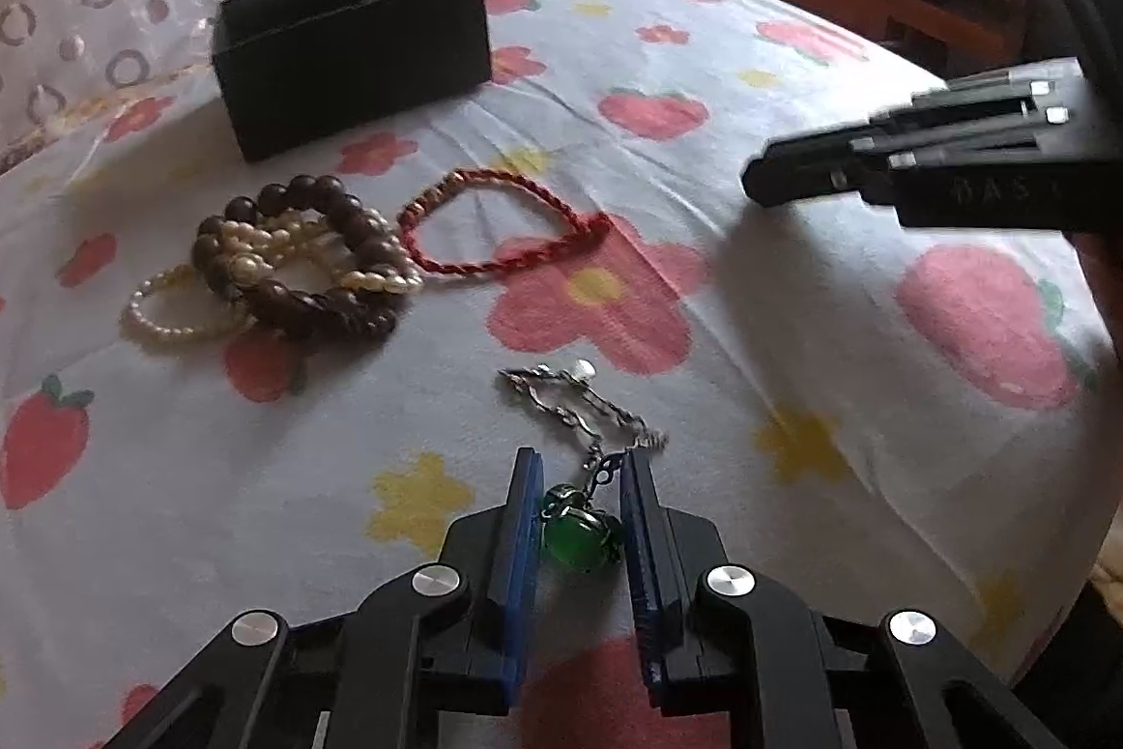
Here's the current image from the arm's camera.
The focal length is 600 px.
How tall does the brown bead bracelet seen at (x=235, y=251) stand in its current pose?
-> 1.9 cm
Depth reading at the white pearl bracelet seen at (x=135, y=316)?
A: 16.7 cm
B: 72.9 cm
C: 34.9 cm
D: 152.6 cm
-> A: 16.7 cm
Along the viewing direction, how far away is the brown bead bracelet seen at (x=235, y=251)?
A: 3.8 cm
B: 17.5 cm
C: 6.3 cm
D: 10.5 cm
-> B: 17.5 cm
